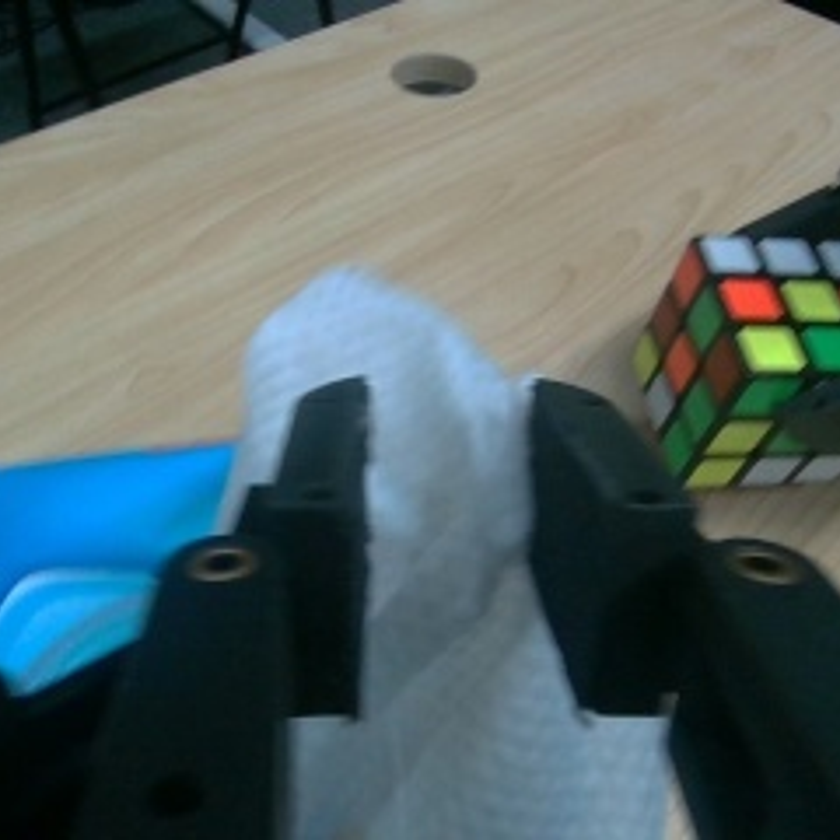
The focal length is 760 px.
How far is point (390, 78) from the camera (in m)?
0.438
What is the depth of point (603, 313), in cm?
32.0
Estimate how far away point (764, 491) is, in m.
0.265
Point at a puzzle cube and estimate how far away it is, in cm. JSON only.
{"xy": [778, 316], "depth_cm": 21.6}
